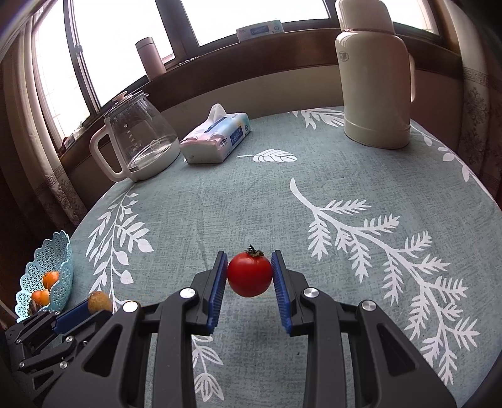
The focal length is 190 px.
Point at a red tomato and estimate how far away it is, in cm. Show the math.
Pixel: (248, 271)
Endpoints: (230, 287), (268, 260)
Size in pixels = sqrt((268 - 230)**2 + (287 - 260)**2) = 47 px
Actual size ~ 2.9 cm
Depth = focal length * actual size / size in pixels = 190 * 2.9 / 47 = 11.7 cm
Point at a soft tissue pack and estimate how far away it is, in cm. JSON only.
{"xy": [213, 139], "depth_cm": 30.8}
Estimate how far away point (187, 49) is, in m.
0.491
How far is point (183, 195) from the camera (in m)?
0.277
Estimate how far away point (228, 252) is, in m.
0.184
